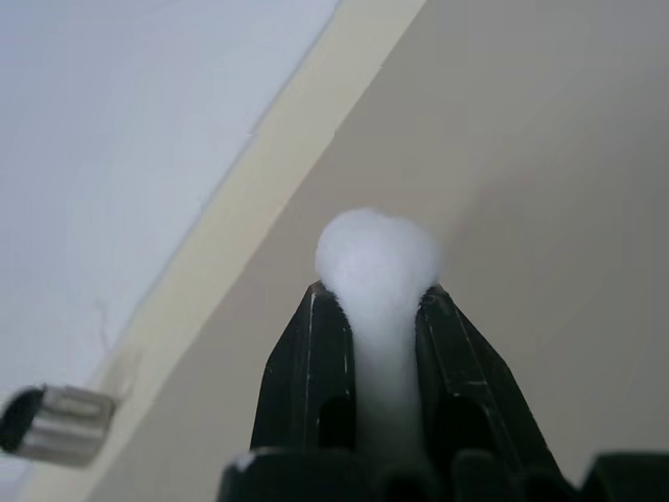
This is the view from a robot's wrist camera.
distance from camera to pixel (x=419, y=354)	7.0 cm
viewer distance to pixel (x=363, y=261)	7.5 cm
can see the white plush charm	yes
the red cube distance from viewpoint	can't see any red cube
